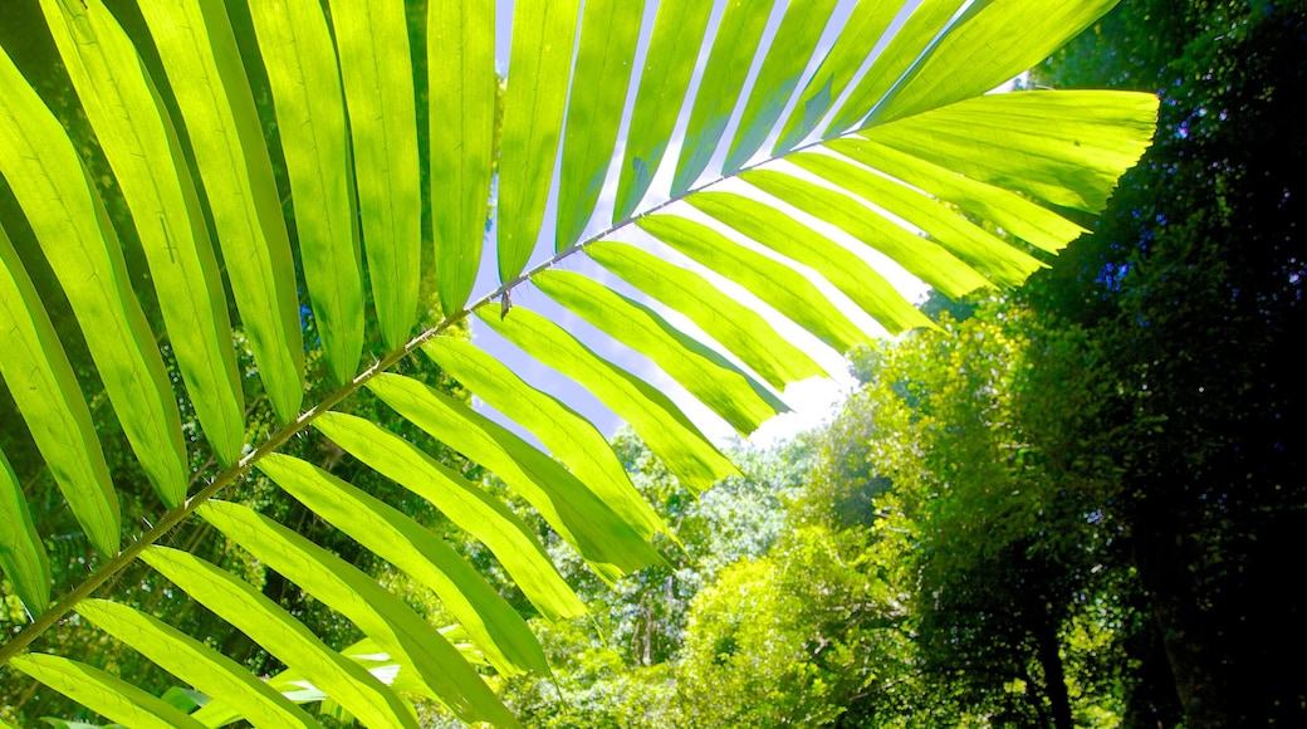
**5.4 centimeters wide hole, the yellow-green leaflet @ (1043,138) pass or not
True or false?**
false

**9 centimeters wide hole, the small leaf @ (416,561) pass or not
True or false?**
true

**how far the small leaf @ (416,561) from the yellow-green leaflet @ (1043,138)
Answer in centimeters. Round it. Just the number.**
69

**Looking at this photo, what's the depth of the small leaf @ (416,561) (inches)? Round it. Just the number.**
31

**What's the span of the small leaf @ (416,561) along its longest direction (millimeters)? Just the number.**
321

